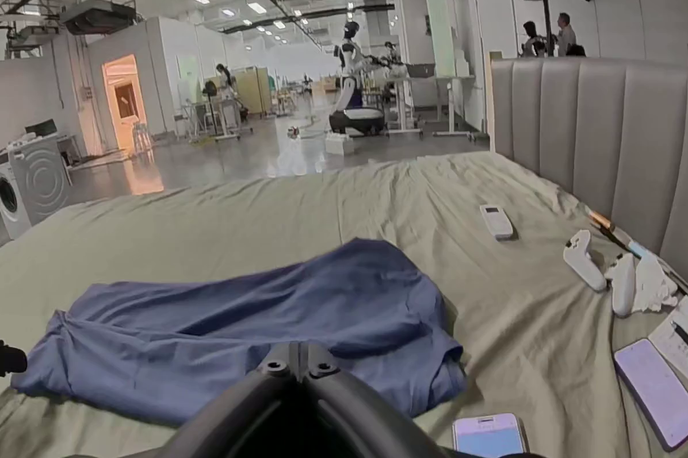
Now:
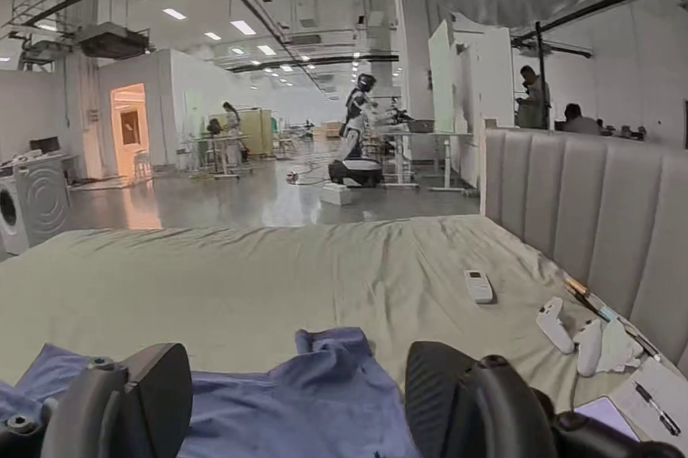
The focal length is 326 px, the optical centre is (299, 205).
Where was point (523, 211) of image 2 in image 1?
[537, 145]
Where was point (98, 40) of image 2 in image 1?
[83, 17]
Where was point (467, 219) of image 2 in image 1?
[477, 155]
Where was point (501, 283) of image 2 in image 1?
[520, 217]
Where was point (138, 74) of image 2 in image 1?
[128, 46]
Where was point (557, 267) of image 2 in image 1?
[577, 201]
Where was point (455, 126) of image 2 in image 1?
[456, 69]
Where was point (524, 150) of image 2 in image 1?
[535, 80]
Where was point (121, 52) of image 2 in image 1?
[109, 26]
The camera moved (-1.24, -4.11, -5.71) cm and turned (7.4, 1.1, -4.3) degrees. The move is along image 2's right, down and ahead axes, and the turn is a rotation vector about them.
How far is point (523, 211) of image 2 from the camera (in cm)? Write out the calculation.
In image 1: (537, 145)
Lens distortion: too large to triangulate
Estimated depth ≈ 85.6 cm
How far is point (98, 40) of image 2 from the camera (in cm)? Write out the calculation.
In image 1: (83, 17)
Lens distortion: too large to triangulate
Estimated depth ≈ 557.1 cm
